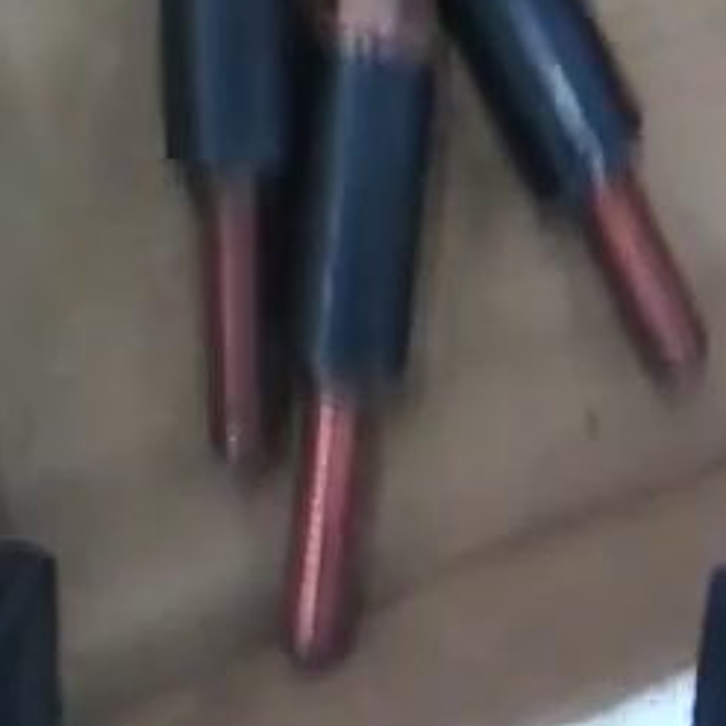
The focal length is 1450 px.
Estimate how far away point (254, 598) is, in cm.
17.6
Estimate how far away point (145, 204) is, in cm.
16.8
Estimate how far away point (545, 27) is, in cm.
16.6
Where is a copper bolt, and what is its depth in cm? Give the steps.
Pixel: (318, 621)
Edges: (314, 669), (333, 396)
Apparent span = sqrt((333 - 314)^2 + (669 - 396)^2) = 274 px
Physical span: about 3.2 cm
Depth = focal length * physical span / apparent span = 1450 * 3.2 / 274 = 16.9 cm
